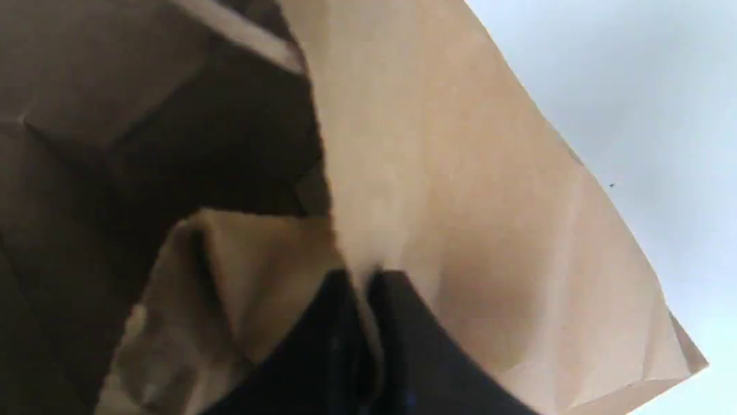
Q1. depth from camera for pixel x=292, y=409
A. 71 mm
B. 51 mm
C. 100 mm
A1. A

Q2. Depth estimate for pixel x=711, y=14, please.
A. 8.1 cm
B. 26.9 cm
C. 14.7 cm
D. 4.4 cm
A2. B

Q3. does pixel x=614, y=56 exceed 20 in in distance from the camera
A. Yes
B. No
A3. B

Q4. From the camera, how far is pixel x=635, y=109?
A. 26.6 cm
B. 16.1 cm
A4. A

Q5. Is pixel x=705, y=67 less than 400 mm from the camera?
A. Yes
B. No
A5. A

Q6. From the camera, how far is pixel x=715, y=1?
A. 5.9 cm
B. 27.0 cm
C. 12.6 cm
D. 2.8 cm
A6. B

